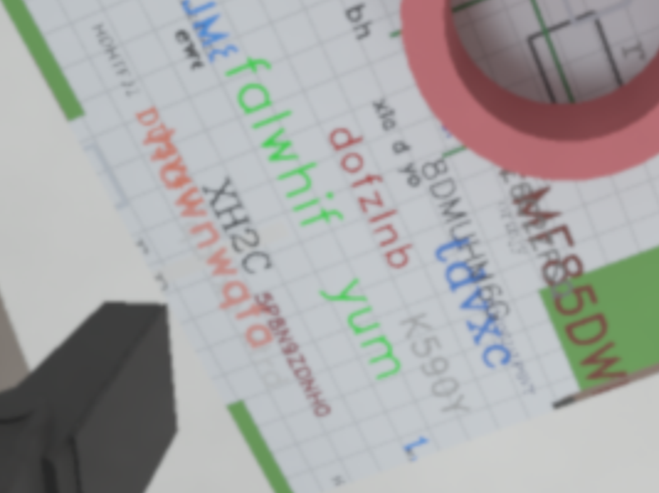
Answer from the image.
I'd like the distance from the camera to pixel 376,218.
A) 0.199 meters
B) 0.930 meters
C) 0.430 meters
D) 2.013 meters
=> C)
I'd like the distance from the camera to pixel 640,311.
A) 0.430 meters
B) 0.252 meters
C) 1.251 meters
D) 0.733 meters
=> A)
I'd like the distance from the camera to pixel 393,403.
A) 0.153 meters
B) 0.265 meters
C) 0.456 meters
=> C)
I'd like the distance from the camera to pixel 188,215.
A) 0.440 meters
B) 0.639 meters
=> A)
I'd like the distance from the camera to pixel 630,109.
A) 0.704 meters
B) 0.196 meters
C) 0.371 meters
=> C)
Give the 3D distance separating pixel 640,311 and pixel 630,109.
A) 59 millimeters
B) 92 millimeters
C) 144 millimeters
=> B)
